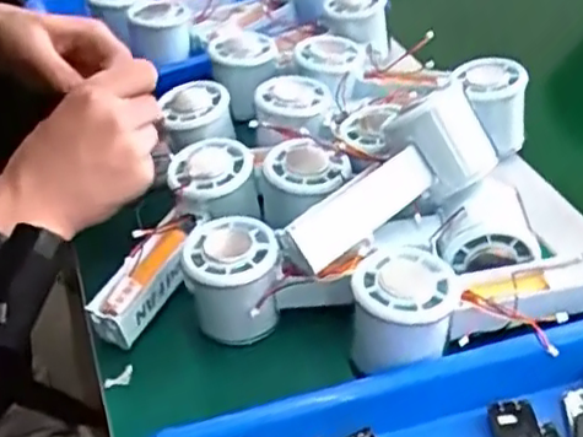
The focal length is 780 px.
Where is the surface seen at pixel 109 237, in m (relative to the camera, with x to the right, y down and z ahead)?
(-0.118, 0.012, 0.511)

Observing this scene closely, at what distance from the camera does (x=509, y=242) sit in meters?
0.462

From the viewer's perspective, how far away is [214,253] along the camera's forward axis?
1.550ft

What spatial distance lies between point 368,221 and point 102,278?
0.548 feet

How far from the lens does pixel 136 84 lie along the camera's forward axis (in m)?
0.525

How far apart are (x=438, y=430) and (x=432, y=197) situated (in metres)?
0.148

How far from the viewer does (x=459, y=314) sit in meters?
0.431

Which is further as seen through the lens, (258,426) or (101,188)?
(101,188)

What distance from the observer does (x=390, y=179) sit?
47.0 cm

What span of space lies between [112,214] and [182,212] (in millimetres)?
49

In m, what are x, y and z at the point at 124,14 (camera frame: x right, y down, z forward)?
(-0.163, -0.199, 0.765)

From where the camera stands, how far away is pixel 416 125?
0.474m

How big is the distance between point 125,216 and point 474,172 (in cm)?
22.9

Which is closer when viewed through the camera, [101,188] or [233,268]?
[233,268]

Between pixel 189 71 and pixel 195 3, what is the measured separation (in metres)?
0.098

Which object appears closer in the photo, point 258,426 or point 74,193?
point 258,426

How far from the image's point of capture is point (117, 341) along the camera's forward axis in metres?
0.482

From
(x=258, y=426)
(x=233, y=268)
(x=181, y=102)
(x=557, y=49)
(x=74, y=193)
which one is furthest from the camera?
(x=557, y=49)

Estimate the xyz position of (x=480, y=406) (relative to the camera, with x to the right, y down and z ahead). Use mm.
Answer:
(102, 102, 418)

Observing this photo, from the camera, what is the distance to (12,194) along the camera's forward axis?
49.7 cm

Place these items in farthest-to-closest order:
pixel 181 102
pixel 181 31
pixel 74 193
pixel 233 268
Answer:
pixel 181 31
pixel 181 102
pixel 74 193
pixel 233 268

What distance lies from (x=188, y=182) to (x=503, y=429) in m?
0.252

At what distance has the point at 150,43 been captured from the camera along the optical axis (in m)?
0.770
